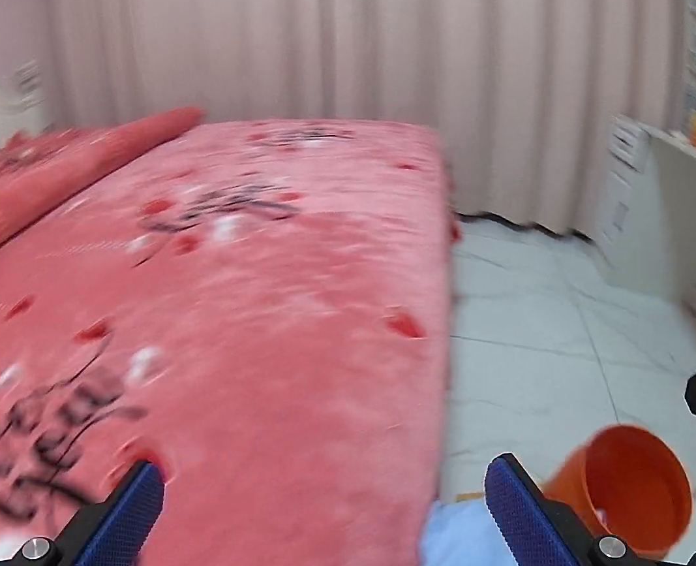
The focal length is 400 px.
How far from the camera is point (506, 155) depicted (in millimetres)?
1720

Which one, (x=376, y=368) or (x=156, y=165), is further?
(x=156, y=165)

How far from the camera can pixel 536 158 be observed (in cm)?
169.0

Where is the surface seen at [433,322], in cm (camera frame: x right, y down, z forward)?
(9.8, 4.4, 45.3)

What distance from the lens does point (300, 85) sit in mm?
1699

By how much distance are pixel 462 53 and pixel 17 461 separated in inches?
75.09

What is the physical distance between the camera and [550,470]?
78.6 centimetres

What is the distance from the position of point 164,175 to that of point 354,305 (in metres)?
0.788

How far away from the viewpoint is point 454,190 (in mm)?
1878

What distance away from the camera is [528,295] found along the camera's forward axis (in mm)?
1401

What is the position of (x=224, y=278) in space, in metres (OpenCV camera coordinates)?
(-0.153, -0.008, 0.483)

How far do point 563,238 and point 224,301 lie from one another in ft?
6.246

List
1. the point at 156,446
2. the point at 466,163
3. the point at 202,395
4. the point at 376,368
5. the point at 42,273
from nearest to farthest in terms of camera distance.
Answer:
the point at 156,446 → the point at 202,395 → the point at 376,368 → the point at 42,273 → the point at 466,163

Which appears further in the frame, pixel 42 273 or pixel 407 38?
pixel 407 38

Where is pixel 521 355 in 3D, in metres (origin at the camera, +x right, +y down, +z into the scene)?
(0.528, 0.201, 1.125)

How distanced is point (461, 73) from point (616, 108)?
75.3 cm

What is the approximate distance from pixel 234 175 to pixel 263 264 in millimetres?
459

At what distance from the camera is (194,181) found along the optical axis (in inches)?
34.72

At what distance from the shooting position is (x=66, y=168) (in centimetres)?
90.8

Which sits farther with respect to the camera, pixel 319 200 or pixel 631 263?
pixel 631 263

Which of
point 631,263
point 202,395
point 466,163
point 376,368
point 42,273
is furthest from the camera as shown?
point 466,163

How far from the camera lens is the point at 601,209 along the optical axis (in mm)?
1572

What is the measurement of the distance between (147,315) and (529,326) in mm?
1180
